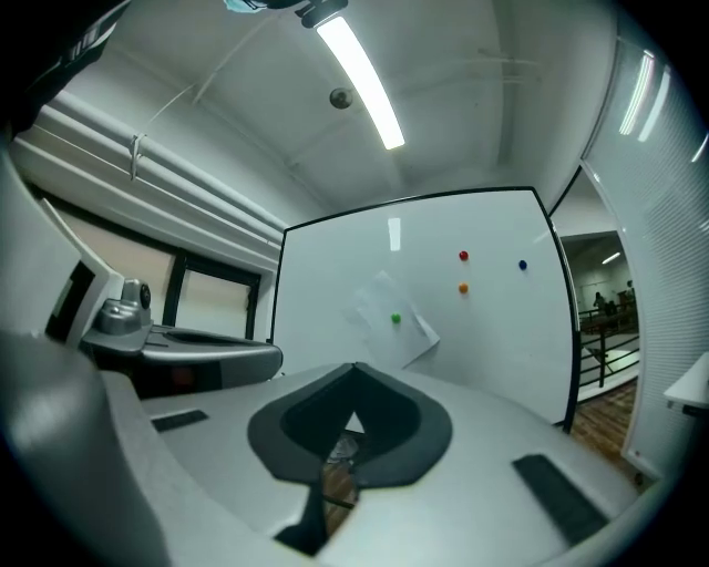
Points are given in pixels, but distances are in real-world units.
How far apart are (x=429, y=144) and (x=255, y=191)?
7.195 feet

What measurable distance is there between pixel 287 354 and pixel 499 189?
3.591 feet

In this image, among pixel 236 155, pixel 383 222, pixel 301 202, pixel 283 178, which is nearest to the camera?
pixel 383 222

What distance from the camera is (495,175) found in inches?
74.22

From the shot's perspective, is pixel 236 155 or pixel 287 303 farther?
pixel 236 155

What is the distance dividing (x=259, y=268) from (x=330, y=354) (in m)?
1.558

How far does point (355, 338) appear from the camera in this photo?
1.843 ft

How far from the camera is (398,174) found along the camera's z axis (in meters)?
2.158

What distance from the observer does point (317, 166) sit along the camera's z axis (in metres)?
2.020

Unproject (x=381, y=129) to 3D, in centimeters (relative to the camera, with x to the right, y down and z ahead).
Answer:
(23.5, -131.9, 114.8)

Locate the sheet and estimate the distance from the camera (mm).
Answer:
[381,306], 556 mm

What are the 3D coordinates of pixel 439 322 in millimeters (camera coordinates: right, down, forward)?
(261, 130, 477)

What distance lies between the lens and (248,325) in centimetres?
167.4

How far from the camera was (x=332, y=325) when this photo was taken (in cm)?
60.5

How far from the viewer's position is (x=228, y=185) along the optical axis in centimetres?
133.9

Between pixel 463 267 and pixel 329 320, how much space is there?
0.504 metres

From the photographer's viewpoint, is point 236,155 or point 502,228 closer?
point 502,228

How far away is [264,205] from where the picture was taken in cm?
171.2
